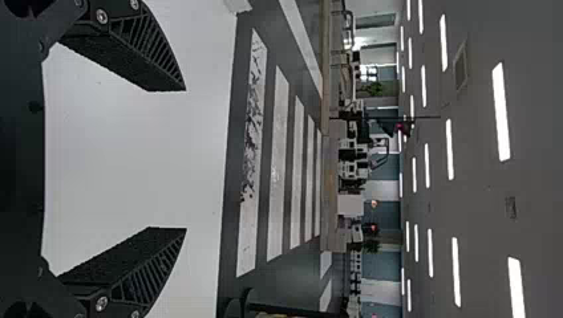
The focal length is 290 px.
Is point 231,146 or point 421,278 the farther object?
point 421,278

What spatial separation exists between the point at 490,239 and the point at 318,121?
11.952ft

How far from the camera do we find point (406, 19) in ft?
37.285

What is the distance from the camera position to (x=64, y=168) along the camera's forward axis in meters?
0.341

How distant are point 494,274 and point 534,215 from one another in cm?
137.4

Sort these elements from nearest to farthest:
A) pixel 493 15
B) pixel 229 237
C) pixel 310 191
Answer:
pixel 229 237
pixel 493 15
pixel 310 191

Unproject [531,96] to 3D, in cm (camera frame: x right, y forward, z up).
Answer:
(256.5, 298.3, 64.7)

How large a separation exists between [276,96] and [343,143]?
6047mm

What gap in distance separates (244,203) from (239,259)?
18.51 inches

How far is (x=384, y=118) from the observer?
6.366m

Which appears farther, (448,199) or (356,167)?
(356,167)

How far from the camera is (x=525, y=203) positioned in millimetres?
3095

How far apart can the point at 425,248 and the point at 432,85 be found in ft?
15.269

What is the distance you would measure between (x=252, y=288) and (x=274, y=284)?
0.729 metres

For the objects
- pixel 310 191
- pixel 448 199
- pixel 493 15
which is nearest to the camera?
pixel 493 15

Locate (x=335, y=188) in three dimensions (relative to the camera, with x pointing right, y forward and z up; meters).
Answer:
(1.289, 7.569, -0.816)

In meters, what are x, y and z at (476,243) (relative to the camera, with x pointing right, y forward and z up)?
(3.005, 4.523, -1.355)

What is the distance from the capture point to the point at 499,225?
3.689 m

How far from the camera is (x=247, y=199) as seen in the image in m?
2.596

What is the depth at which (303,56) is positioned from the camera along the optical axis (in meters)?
4.784

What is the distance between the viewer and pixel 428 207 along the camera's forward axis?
314.99 inches

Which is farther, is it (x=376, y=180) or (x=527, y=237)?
(x=376, y=180)

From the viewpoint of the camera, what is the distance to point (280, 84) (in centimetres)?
356.6
